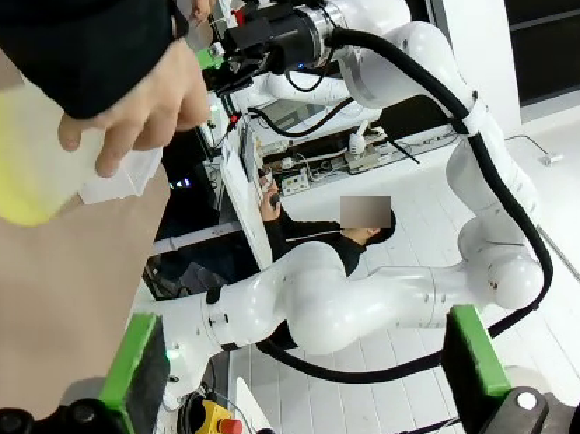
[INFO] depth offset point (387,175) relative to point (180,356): 3.83m
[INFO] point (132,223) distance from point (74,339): 0.26m
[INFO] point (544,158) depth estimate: 3.79m
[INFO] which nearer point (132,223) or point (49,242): point (49,242)
